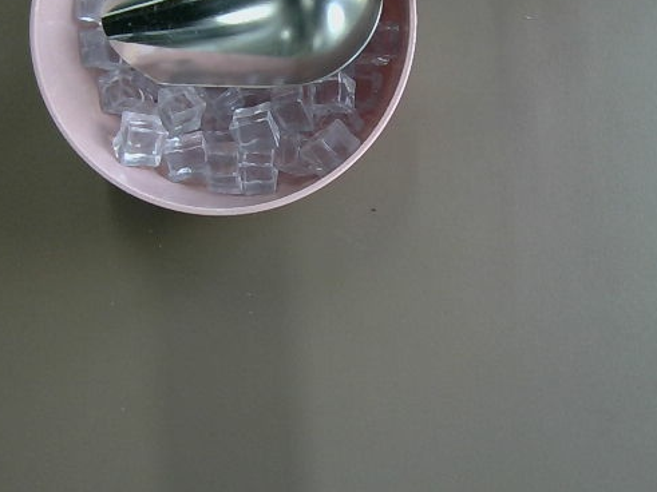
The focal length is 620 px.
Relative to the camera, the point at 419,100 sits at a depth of forty-one centimetres.
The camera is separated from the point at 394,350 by forty-one centimetres.
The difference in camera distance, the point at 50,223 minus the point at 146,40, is nine centimetres.
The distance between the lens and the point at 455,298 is forty centimetres.
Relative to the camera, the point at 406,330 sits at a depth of forty-one centimetres.
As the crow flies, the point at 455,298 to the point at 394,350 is five centimetres.
